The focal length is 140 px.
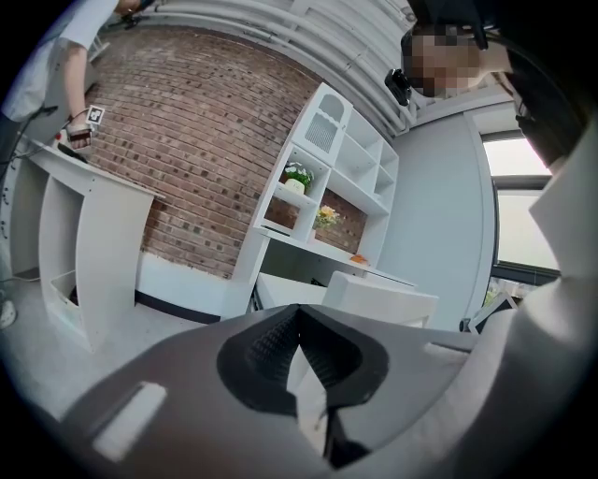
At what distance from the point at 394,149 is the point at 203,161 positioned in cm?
225.3

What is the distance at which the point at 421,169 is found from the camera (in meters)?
1.188

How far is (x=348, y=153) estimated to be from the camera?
1.031 m

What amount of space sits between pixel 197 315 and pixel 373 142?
6.668ft

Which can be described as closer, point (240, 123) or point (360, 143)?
point (240, 123)

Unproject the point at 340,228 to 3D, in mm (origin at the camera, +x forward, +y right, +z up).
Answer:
(1293, 386, 72)

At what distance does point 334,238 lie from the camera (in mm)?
1271

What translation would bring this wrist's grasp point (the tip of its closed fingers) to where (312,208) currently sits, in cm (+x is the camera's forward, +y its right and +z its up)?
(70.8, 6.9, 22.0)

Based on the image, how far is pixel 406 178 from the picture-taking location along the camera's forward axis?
1338mm

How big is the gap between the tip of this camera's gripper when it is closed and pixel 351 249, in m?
1.375

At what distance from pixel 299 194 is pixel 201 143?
2.492 ft

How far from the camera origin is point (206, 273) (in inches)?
32.77

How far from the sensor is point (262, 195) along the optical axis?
79.9 cm

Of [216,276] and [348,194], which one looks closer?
[216,276]

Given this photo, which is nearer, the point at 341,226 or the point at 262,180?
the point at 262,180

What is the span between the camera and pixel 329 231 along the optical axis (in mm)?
1234

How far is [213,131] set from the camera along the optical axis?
745 millimetres

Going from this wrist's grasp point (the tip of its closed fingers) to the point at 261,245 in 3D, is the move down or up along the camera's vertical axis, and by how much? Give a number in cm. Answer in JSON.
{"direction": "up", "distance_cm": 3.1}

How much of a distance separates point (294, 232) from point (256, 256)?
586 mm

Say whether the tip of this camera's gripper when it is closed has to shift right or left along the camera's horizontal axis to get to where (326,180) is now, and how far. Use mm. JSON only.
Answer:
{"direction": "right", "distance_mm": 153}

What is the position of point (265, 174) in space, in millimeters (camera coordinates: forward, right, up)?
(947, -241, 443)

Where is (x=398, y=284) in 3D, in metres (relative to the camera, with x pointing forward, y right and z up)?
(0.608, 0.501, -0.246)

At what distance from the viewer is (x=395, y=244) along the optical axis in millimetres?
1269

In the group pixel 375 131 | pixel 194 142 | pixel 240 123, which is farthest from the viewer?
pixel 375 131

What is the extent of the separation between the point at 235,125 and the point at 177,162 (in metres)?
0.476

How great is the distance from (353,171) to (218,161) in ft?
3.670

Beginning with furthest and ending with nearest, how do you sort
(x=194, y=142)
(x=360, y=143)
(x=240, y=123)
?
1. (x=360, y=143)
2. (x=240, y=123)
3. (x=194, y=142)
